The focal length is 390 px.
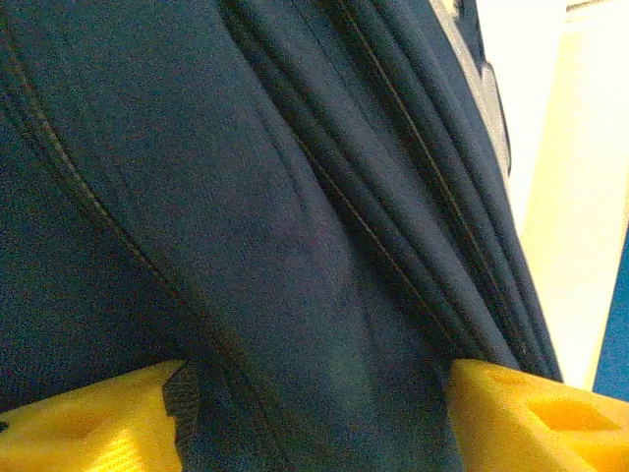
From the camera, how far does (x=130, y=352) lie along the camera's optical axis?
80 millimetres

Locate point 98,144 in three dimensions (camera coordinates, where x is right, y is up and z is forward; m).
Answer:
(-0.037, 0.016, 0.065)

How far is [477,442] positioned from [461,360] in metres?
0.02

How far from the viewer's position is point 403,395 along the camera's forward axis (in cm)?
9.9

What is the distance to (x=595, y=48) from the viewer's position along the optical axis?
0.64 m

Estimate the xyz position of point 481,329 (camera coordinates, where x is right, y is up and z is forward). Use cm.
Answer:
(4.3, -2.4, 9.9)

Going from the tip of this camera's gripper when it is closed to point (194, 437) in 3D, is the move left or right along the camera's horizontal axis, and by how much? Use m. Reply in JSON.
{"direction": "left", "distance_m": 0.028}

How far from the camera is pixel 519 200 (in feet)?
2.00

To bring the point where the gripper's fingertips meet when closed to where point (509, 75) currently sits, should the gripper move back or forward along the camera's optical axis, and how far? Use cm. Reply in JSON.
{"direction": "forward", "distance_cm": 42.2}

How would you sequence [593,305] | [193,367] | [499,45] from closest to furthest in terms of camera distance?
[193,367] → [499,45] → [593,305]

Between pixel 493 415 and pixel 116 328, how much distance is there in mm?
76

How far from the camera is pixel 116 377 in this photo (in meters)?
0.08

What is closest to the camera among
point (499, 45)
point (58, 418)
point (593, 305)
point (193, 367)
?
point (58, 418)

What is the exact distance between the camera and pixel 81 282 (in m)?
0.07

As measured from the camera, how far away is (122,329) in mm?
79

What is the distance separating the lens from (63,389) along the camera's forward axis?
7.5 centimetres

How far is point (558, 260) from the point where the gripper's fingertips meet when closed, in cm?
70.1

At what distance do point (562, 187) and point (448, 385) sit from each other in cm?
70.0

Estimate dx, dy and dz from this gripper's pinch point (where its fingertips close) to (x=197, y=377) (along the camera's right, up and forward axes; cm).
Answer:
(-2.8, 0.3, -0.8)

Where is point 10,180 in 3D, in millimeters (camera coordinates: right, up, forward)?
(-54, 10, 68)

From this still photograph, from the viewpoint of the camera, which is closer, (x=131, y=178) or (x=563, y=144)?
(x=131, y=178)

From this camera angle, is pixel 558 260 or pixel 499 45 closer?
pixel 499 45

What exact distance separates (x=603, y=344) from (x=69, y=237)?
751mm

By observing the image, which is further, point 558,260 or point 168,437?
point 558,260

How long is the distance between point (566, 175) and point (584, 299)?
0.689 feet

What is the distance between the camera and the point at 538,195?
0.69 m

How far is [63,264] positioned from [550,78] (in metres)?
0.74
